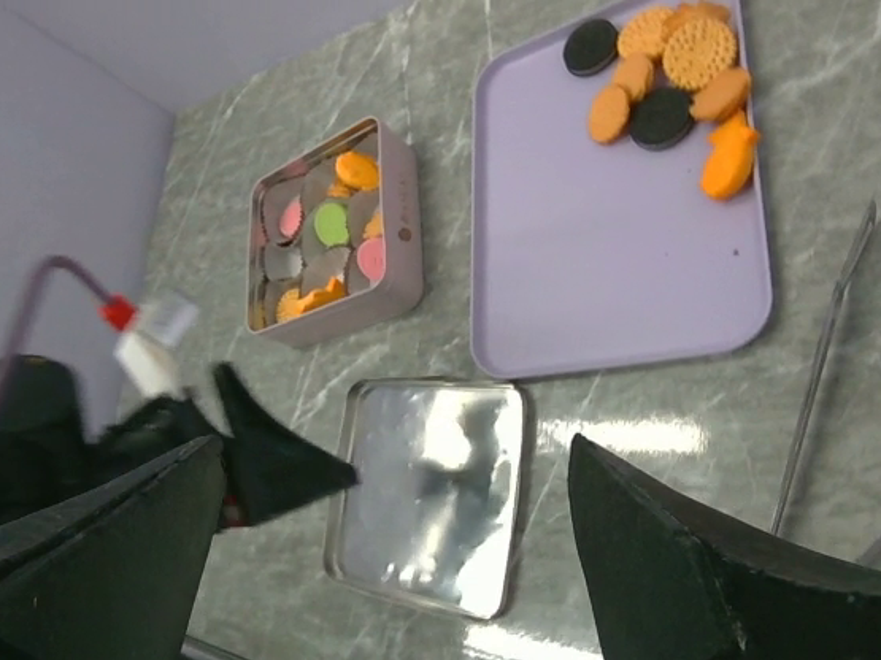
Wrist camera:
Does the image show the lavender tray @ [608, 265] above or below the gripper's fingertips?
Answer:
Above
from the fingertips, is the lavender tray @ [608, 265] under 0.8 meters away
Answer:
Yes
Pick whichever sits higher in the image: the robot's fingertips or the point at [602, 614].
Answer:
The robot's fingertips
